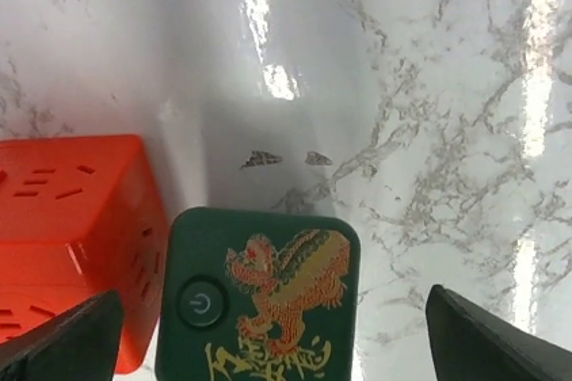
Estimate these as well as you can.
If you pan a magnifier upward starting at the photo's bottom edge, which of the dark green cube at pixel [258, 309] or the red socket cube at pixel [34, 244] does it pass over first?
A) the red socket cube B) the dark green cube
B)

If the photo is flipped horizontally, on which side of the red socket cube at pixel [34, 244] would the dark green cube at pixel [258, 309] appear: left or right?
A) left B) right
A)

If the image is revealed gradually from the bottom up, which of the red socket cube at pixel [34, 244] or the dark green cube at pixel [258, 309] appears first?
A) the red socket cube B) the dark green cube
B)

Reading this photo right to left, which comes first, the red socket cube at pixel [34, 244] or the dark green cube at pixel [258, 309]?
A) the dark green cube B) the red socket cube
A)

